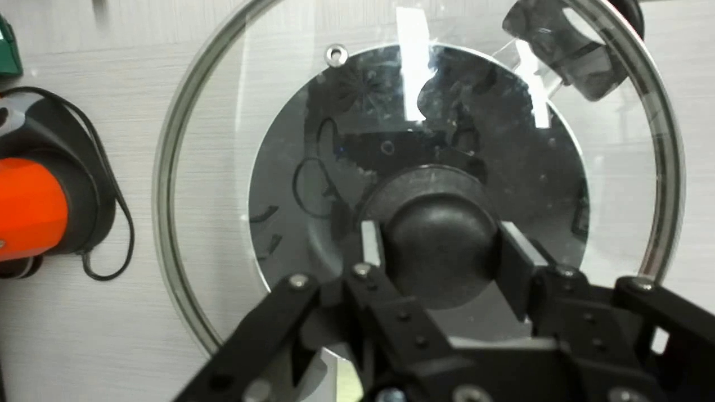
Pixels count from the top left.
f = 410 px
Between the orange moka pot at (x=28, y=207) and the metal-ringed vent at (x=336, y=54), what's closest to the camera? The metal-ringed vent.
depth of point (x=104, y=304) 53 cm.
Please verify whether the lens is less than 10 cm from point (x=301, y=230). No.
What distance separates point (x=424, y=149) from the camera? 22 cm.
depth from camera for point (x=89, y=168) 46 cm.
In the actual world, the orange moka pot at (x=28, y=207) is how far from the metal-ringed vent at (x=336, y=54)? 37 cm.
